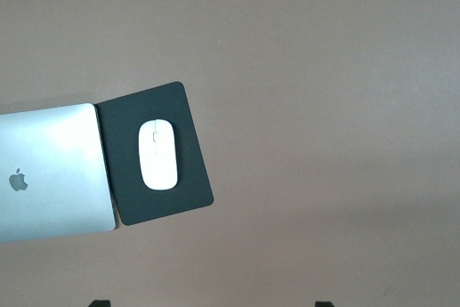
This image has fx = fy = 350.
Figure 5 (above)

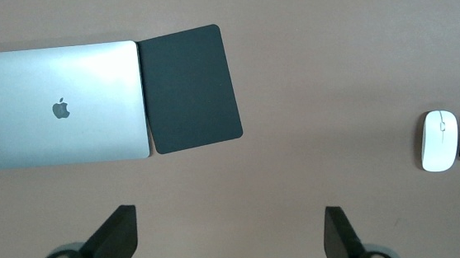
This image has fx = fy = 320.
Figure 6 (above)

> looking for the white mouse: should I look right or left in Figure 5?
left
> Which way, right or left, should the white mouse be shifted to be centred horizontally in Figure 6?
left
